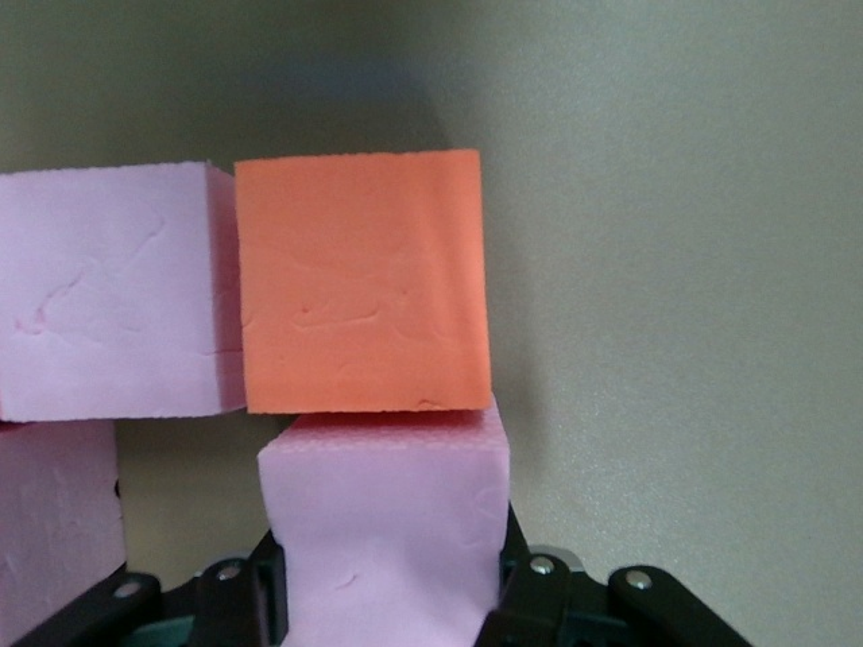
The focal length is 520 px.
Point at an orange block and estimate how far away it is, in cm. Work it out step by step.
Position in the image: (364, 275)
Edge pixels: (357, 156), (369, 410)
Span in pixels = sqrt((369 - 357)^2 + (410 - 156)^2) = 254 px
Actual span: about 5.9 cm
Distance = focal length * actual span / span in pixels = 520 * 5.9 / 254 = 12.1 cm
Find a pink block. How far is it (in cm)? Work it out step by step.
Position in the image: (122, 270)
Edge pixels: (115, 169), (122, 417)
Span in pixels = sqrt((122 - 115)^2 + (417 - 169)^2) = 248 px
Actual span: about 6.0 cm
Distance = focal length * actual span / span in pixels = 520 * 6.0 / 248 = 12.6 cm
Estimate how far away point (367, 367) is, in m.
0.122
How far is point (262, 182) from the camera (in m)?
0.123
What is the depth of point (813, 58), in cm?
16.6
